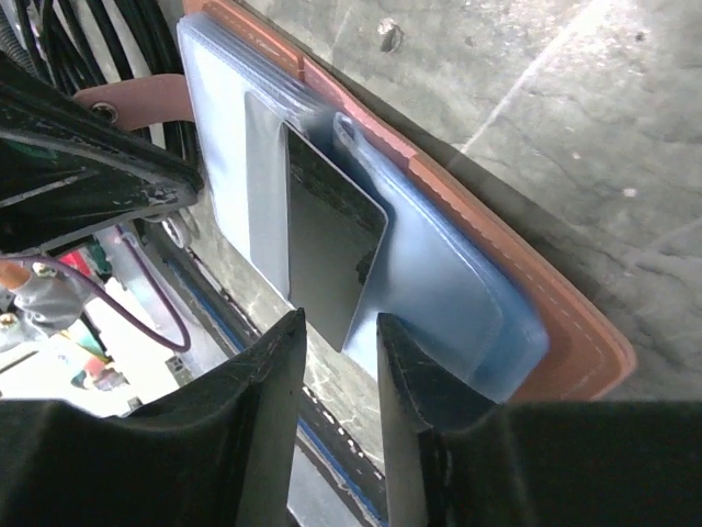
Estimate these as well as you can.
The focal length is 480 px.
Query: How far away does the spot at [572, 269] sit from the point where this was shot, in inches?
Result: 3.6 in
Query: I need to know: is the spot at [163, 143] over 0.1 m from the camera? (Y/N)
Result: Y
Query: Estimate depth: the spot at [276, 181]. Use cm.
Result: 14.1 cm
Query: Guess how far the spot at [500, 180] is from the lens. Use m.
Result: 0.094 m
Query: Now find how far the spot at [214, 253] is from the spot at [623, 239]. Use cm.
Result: 25.6 cm
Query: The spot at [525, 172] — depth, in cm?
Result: 8.9 cm
